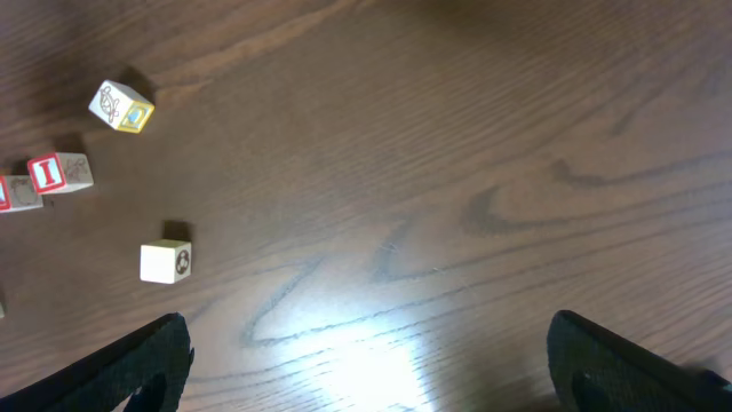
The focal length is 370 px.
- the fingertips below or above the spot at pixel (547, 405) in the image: above
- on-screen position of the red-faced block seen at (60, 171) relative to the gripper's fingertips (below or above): above
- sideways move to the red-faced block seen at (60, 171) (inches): left by 10
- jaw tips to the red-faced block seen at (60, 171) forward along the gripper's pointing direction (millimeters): 222
